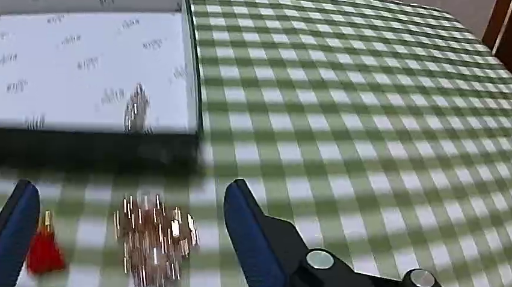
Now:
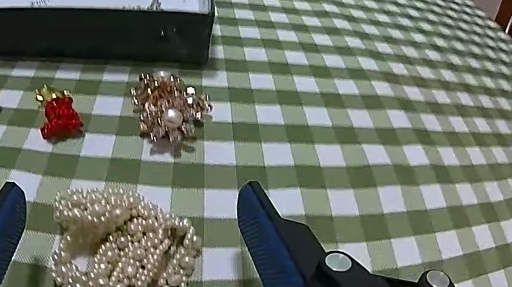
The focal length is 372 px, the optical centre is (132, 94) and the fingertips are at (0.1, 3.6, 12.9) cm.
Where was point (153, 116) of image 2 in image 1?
[137, 257]
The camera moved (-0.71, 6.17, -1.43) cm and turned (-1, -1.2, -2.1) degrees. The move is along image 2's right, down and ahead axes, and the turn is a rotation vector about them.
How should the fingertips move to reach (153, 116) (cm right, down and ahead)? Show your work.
In image 1: (137, 257)
Lens distortion: large, but it has little effect on this depth
Without the rotation = (137, 257) rotated by (1, 1.2, 2.1) degrees = (139, 250)
Disparity in y = 250 - 116 = 134 px
Pixels from centre = 250 - 94 = 156 px
Depth = (focal length · move down - pixels from centre · move ahead) / disparity = (372 · 6.17 - 156 · (-1.43)) / 134 = (2295.24 - (-223.08)) / 134 = 2518.32 / 134 = 18.8 cm
Right of the camera = (x - centre x) · depth / focal length = (153 - 132) · 18.8 / 372 = 1.1 cm
Down from the camera = (y - centre y) · depth / focal length = (116 - 94) · 18.8 / 372 = 1.1 cm
From the fingertips = (right, down, depth) - fingertips = (1.1, 1.1, 18.8) - (0.1, 3.6, 12.9) = (1.0, -2.5, 5.9) cm
Between the fingers? no
